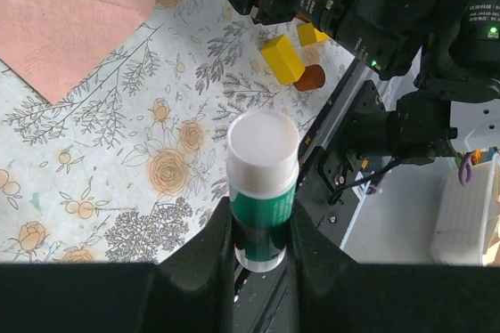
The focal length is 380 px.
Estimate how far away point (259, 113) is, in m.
0.094
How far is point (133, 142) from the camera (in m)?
0.319
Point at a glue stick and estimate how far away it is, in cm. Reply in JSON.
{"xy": [262, 131], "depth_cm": 9.2}
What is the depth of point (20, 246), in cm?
25.6
